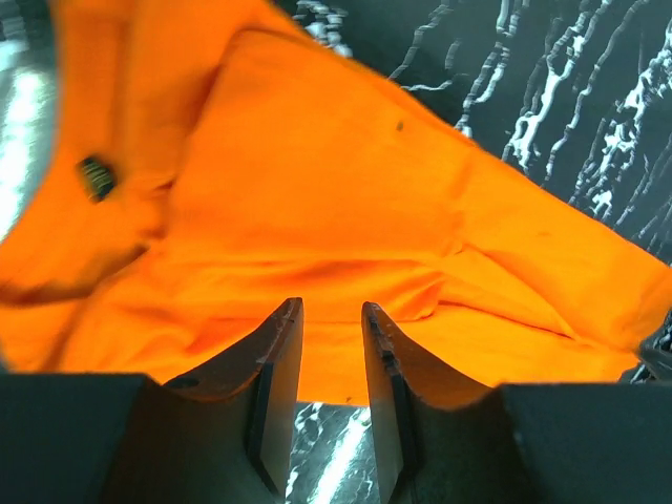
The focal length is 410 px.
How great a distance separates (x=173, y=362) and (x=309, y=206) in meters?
0.109

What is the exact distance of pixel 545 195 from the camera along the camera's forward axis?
30.6cm

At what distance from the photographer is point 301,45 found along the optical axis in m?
0.182

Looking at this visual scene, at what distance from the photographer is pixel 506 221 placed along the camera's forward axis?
29.5cm

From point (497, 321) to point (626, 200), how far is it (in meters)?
0.170

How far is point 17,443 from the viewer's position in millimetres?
30

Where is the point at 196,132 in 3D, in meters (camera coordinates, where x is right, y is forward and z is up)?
(-0.061, 0.176, 0.053)

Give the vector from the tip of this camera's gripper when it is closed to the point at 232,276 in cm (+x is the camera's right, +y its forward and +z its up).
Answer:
(-5.3, 6.6, 0.8)

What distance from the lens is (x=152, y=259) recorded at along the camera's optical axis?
0.193m

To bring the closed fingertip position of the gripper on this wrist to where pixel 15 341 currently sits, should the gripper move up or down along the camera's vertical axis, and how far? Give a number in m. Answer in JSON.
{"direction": "down", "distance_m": 0.019}

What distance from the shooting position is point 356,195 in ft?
0.744

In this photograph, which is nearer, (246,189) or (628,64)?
(246,189)

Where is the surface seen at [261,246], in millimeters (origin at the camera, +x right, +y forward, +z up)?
(-39, 209, 5)

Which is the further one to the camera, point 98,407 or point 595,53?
point 595,53

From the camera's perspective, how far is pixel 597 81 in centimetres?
29.6

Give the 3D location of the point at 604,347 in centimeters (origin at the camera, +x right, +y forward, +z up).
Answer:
(30.8, 46.8, -10.5)

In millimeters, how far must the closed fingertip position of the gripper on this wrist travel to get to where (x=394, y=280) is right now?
131

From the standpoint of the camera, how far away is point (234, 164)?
187 mm

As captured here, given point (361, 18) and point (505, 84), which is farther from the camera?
point (505, 84)

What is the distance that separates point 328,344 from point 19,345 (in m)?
0.167

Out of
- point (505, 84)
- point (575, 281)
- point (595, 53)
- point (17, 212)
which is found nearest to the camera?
point (17, 212)

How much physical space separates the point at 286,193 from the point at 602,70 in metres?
0.256

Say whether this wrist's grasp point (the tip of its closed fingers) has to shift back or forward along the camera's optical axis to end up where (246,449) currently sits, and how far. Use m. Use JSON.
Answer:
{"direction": "back", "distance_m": 0.090}

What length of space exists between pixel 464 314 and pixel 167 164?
0.245 meters

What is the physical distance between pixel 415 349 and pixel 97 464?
77mm

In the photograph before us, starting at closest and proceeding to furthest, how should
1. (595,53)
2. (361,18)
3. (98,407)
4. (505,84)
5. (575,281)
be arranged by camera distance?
(98,407) < (361,18) < (505,84) < (595,53) < (575,281)

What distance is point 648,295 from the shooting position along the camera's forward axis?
0.466 metres
